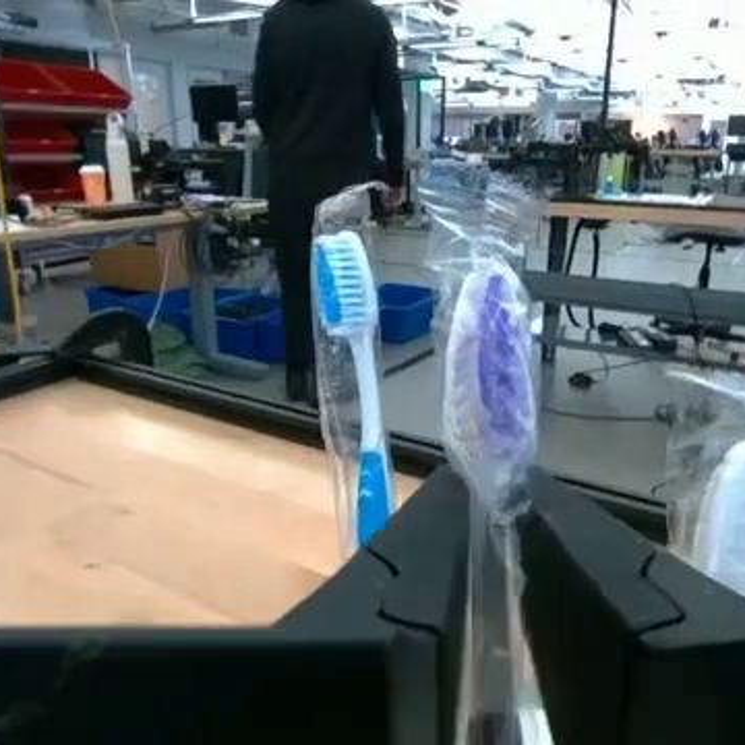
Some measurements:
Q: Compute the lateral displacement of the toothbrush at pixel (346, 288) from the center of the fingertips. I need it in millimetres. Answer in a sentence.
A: The lateral offset of the toothbrush at pixel (346, 288) from the gripper fingertips is 31 mm to the left.
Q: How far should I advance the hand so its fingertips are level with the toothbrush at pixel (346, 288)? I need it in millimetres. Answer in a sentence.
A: The forward offset of the toothbrush at pixel (346, 288) from the gripper's fingertips along the tool axis is 87 mm.
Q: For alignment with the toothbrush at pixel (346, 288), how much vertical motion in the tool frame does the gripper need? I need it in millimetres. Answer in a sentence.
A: In the end effector's frame, the toothbrush at pixel (346, 288)'s up/down displacement from the approach line is 13 mm up.
